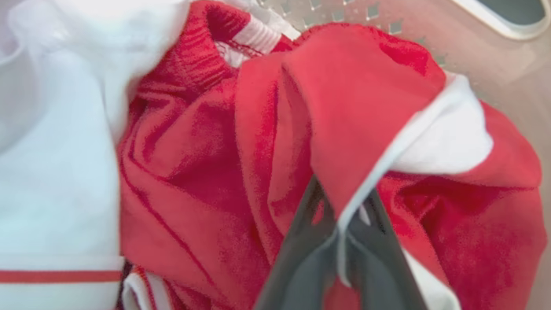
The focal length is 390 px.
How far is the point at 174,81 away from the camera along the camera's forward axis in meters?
0.157

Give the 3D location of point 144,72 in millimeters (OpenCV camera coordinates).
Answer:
(-48, -30, 153)

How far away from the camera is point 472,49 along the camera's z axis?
0.139 m

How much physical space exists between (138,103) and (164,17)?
0.035 metres

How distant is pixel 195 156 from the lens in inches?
5.76

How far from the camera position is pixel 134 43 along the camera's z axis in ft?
0.478

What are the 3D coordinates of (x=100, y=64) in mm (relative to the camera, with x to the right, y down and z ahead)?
(-60, -31, 145)

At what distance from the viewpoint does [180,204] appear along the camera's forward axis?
0.473 ft

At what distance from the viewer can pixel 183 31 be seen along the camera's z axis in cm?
15.4

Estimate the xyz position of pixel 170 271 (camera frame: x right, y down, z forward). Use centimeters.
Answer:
(-3.6, 4.1, 13.9)

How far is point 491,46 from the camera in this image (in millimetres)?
134

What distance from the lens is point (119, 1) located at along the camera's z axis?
0.141 meters

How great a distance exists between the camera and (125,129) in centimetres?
15.5
